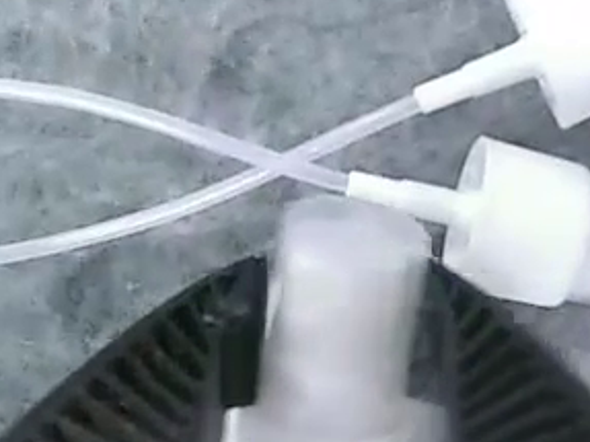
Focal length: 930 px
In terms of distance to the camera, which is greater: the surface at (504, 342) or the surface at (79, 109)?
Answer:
surface at (79, 109)
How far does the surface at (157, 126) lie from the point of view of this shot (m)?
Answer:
0.178
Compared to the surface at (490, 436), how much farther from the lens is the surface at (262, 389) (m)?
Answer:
0.029
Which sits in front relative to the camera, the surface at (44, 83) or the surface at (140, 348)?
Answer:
surface at (140, 348)
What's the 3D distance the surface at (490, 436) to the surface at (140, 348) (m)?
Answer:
0.042
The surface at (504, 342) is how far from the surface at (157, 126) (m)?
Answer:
0.087
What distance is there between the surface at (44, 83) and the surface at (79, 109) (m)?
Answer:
0.008
